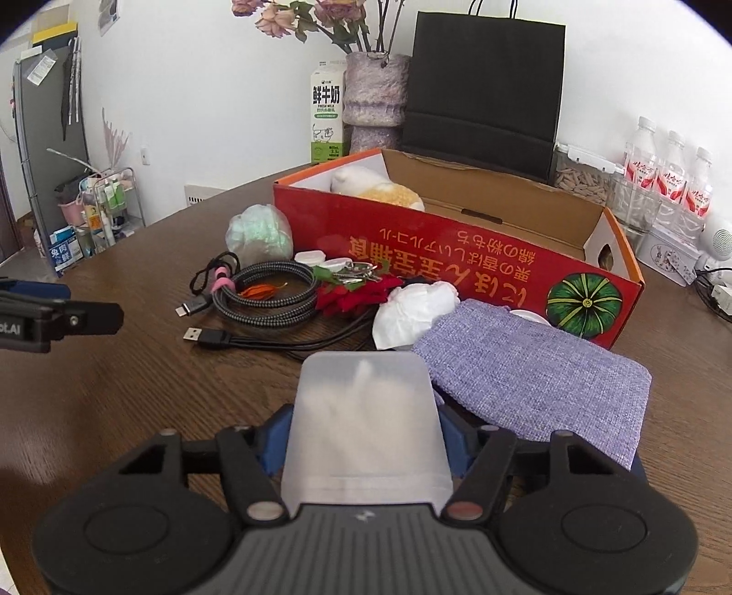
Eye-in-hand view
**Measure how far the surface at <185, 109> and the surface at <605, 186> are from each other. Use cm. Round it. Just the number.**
129

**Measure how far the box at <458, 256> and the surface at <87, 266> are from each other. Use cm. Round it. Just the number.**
45

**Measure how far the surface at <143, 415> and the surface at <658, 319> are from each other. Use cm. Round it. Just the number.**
49

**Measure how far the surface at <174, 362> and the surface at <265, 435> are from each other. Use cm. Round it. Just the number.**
16

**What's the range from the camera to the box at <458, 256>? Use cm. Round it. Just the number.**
25

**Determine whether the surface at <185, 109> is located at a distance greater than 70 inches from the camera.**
no

